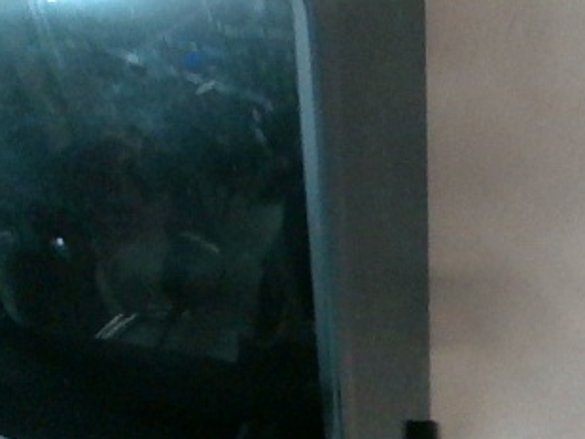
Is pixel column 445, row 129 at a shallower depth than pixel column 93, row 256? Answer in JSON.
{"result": true}
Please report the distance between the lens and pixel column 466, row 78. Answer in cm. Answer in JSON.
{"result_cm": 21.5}
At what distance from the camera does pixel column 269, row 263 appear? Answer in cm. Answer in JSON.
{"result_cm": 25.3}
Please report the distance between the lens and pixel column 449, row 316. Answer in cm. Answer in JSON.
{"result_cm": 24.7}
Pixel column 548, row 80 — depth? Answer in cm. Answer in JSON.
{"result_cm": 20.5}
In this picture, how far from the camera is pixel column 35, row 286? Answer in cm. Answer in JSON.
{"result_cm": 30.4}
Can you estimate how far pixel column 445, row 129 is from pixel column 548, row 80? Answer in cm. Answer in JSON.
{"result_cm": 3.5}
